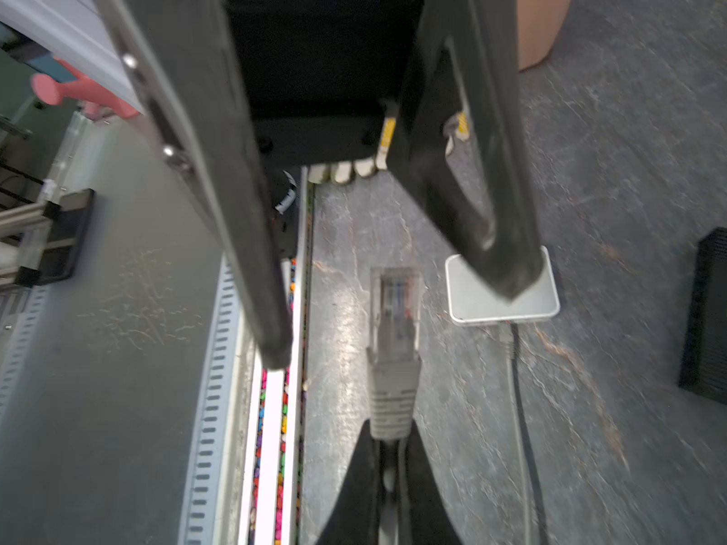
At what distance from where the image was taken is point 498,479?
27.3 cm

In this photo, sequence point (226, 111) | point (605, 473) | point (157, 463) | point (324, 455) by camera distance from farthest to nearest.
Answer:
point (157, 463) > point (324, 455) > point (605, 473) > point (226, 111)

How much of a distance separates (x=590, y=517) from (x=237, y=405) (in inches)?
14.30

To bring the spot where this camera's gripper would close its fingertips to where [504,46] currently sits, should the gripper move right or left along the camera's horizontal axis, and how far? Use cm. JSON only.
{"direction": "right", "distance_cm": 2.7}

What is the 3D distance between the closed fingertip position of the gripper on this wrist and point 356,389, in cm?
25.4

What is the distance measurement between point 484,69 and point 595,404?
311mm

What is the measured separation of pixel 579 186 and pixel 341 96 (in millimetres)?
345

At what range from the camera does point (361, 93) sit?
0.345ft

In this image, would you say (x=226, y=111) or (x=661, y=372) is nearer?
(x=226, y=111)

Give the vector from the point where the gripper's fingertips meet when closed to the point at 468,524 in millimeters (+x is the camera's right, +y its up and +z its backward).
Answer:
(87, -160, -174)

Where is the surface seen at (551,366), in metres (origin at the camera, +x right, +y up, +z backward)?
(0.183, -0.085, -0.287)

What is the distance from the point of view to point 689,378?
23.7 cm

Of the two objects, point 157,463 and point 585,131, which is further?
point 157,463

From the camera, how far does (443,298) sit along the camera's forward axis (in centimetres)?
34.1

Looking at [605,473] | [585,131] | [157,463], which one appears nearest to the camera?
[605,473]

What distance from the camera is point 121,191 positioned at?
58.8 centimetres

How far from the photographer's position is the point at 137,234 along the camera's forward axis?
1.756 feet

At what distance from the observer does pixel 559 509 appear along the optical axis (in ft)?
0.828

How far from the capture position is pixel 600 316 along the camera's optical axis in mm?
286

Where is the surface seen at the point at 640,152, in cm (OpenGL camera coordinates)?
(31.7, 12.8, -32.3)

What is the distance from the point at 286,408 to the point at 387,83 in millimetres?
345

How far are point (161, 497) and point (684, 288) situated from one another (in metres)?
0.586

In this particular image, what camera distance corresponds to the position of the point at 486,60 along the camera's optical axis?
0.067m

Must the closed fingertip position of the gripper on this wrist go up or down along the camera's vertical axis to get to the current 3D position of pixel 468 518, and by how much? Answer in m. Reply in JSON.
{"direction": "down", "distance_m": 0.156}

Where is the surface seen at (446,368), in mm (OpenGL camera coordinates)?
(88, -93, -317)

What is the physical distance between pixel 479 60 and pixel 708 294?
1.079 ft
